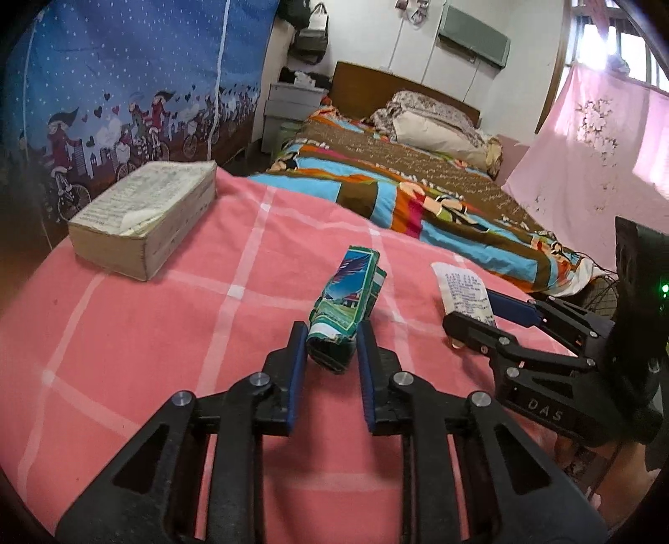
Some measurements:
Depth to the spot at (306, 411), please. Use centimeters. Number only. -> 10.7
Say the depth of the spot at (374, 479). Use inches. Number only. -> 3.4
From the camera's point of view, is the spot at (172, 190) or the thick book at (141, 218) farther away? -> spot at (172, 190)
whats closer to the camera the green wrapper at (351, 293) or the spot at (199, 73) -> green wrapper at (351, 293)
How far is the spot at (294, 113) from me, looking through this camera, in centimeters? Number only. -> 167.7
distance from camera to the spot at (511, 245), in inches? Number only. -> 21.7
